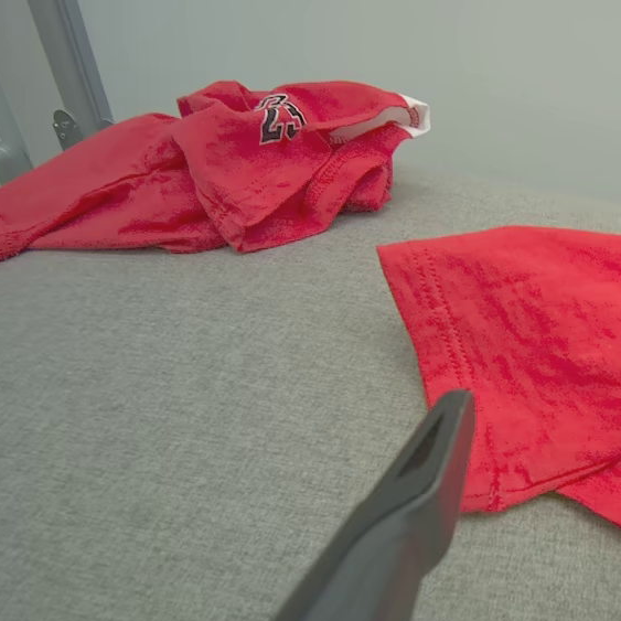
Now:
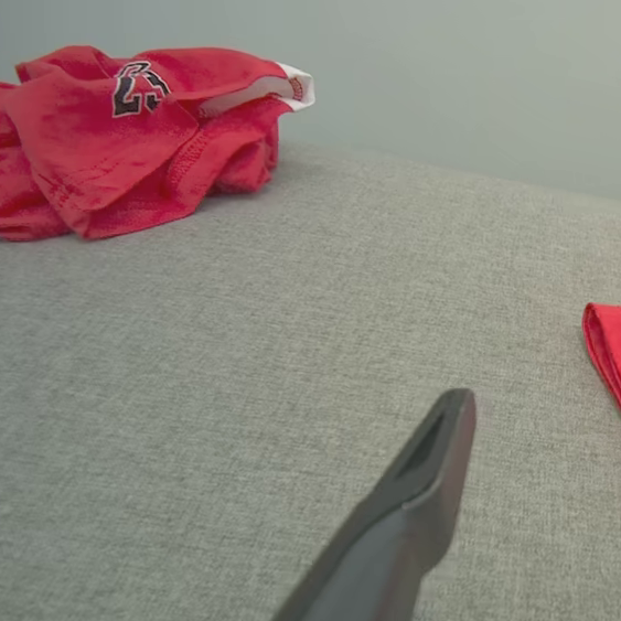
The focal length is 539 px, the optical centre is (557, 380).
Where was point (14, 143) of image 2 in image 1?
[178, 167]
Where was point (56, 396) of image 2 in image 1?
[233, 386]
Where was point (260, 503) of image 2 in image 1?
hidden
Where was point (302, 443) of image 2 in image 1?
hidden
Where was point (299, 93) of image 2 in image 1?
[416, 121]
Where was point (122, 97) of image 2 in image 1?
[268, 126]
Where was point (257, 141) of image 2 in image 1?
[381, 165]
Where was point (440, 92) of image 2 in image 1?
[521, 115]
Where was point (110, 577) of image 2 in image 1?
[295, 540]
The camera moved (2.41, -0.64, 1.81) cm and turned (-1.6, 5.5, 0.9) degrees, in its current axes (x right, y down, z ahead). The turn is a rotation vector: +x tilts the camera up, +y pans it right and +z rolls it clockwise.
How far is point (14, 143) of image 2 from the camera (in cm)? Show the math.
Same point in image 1: (178, 167)
Lens distortion: too large to triangulate
Depth by eye: about 24.3 cm
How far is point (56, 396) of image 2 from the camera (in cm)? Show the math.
Same point in image 1: (233, 386)
Lens distortion: too large to triangulate
Depth by eye: about 17.6 cm
